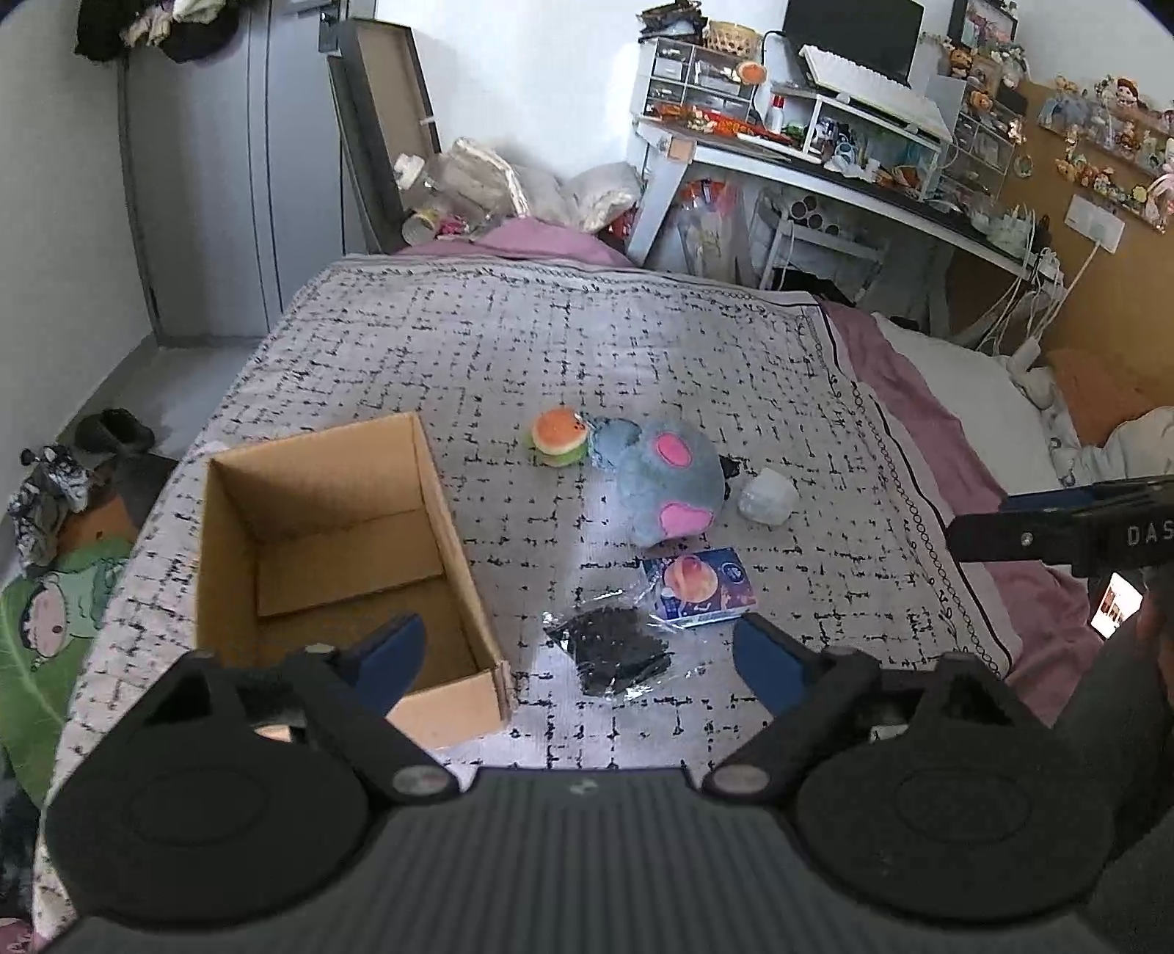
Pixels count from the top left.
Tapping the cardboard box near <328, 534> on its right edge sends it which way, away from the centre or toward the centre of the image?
away from the centre
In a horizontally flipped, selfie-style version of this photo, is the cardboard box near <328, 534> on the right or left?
right
